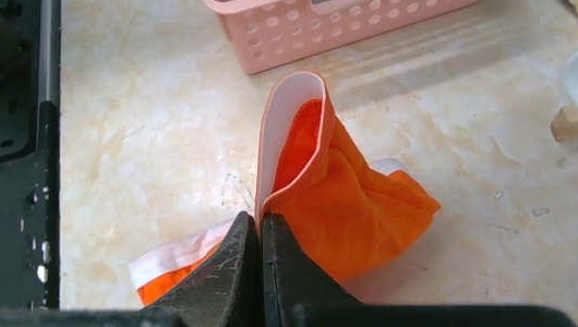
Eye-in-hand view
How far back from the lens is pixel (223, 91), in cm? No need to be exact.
36 centimeters
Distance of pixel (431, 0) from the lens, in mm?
343 millimeters
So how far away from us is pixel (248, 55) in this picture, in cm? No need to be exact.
34 centimeters
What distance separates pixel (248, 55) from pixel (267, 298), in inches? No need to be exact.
11 inches
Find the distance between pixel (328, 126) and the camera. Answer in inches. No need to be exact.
6 inches
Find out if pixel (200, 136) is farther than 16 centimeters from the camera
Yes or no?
yes
